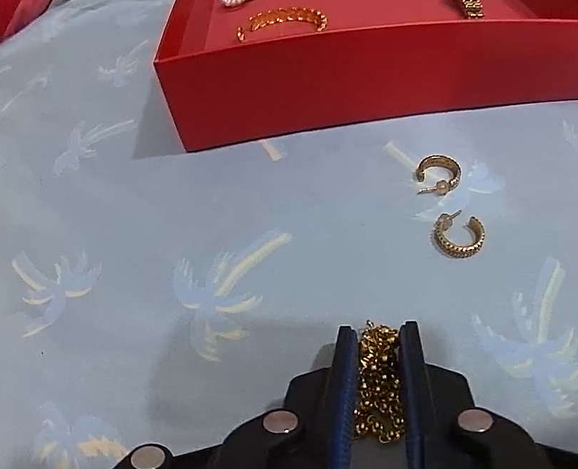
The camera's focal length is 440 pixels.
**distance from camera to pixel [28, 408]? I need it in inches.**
Pixel [28, 408] sits about 5 inches away.

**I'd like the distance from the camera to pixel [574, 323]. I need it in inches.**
5 inches.

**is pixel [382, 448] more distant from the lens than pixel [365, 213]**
no

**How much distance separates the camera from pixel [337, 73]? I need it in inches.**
Roughly 7 inches from the viewpoint.

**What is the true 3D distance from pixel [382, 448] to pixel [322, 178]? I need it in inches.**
They're about 4 inches apart.

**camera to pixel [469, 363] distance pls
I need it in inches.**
Approximately 5 inches.

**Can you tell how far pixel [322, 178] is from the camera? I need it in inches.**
Depth: 7 inches.

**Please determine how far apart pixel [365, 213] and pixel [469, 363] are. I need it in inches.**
approx 3 inches

